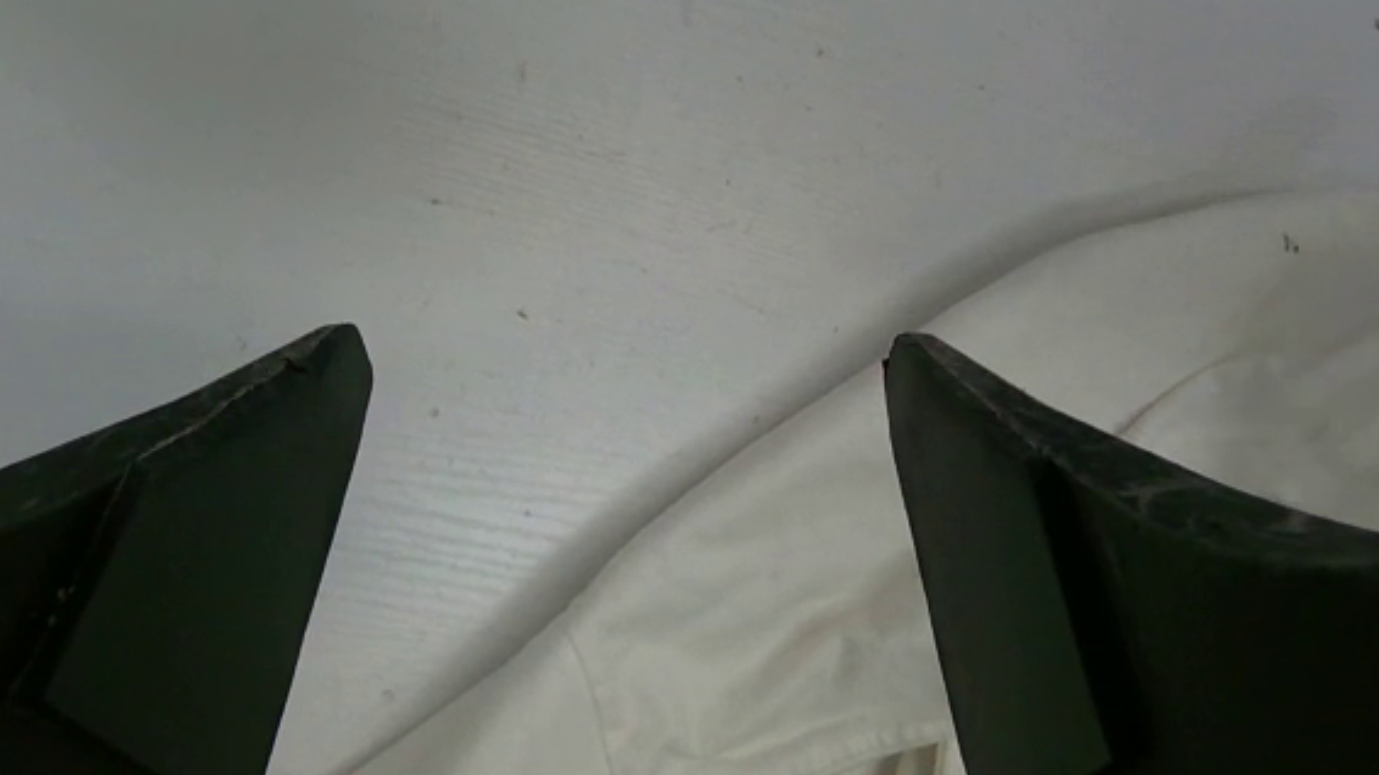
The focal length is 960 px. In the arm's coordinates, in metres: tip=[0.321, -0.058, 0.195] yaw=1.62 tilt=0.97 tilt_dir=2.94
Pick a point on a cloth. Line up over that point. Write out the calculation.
Cloth: pixel (741, 673)
Where the gripper would land: (462, 317)
Error right in the picture: about 0.096 m
Error up in the picture: about -0.126 m
Picture right, in the arm's axes = (cos(yaw), sin(yaw)) = (cos(1.62), sin(1.62)) = (-0.049, 0.999)
Picture up, in the arm's axes = (-sin(yaw), cos(yaw)) = (-0.999, -0.049)
Move = error right * picture right + error up * picture up = 0.096 * (-0.049, 0.999) + (-0.126) * (-0.999, -0.049) = (0.121, 0.102) m
New position = tip + move = (0.321, -0.058) + (0.121, 0.102) = (0.442, 0.044) m
Distance to move = sqrt(0.121^2 + 0.102^2) = 0.158 m
Lined up to begin with (within 0.02 m)? 0.158 >= 0.02, so no
